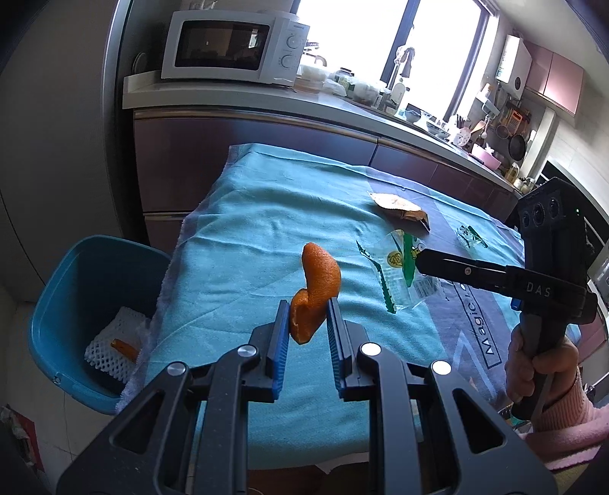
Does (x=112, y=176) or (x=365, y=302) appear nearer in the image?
(x=365, y=302)

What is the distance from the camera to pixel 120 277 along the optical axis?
0.249 meters

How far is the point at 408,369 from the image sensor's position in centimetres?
7.1

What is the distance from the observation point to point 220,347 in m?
0.143

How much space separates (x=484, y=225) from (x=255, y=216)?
570 millimetres

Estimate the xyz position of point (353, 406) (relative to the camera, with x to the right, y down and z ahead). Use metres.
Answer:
(0.033, 0.114, 0.138)

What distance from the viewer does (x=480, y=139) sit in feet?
4.446

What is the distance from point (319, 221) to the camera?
0.284 metres

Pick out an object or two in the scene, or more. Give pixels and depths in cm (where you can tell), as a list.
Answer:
- crumpled brown packet [400, 209]: 32.2 cm
- orange scrap [126, 348]: 22.8 cm
- white microwave [236, 46]
- blue bin [76, 289]
- small clear wrapper scrap [470, 237]
- pink sleeve [565, 430]

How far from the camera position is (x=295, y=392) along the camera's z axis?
13.6cm

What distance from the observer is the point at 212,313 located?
0.523 ft

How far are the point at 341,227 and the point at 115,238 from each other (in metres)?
0.298

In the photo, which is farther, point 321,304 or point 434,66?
point 434,66

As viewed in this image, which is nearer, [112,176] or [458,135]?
[112,176]

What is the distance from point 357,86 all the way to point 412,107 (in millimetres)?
468

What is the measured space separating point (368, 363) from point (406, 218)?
0.992ft

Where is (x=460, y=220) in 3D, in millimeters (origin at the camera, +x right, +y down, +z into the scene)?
(344, -58, 445)

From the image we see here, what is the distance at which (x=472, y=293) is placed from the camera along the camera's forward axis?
0.270m
